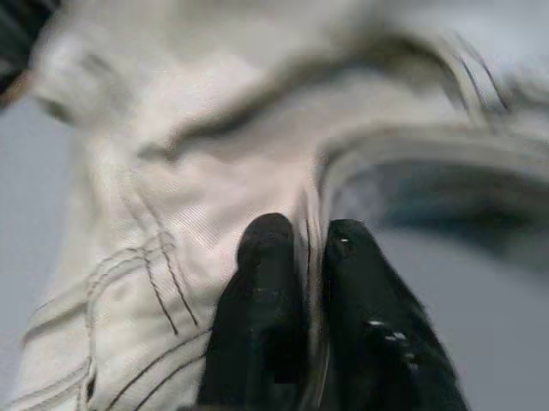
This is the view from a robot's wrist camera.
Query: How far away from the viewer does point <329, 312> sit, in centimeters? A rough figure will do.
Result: 7
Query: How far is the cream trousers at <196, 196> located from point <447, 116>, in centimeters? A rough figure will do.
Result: 8
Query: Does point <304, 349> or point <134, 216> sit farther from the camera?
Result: point <134, 216>
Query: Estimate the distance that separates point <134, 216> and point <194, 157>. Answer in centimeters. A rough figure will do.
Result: 3
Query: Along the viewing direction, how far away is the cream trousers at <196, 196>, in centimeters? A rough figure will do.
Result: 11
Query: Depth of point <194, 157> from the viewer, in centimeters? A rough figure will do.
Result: 12
